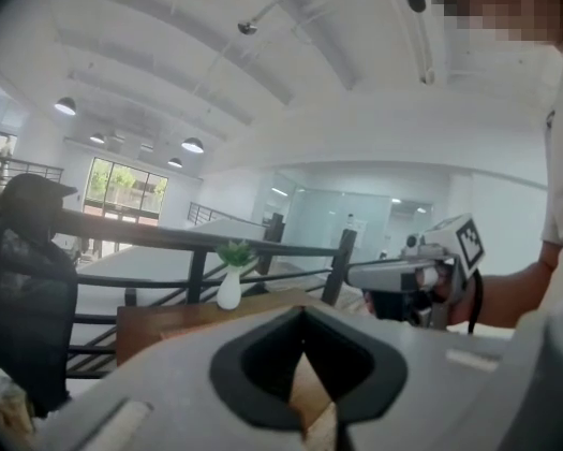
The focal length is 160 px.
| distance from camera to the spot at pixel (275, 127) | 3.38 metres |
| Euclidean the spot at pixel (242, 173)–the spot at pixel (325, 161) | 2.77 metres |
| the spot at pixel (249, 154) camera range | 3.84 metres |
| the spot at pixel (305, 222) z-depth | 4.87 metres |
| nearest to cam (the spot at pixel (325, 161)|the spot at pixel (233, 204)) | the spot at pixel (325, 161) |
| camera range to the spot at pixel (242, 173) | 4.36 metres |
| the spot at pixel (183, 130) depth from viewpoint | 4.69 metres |
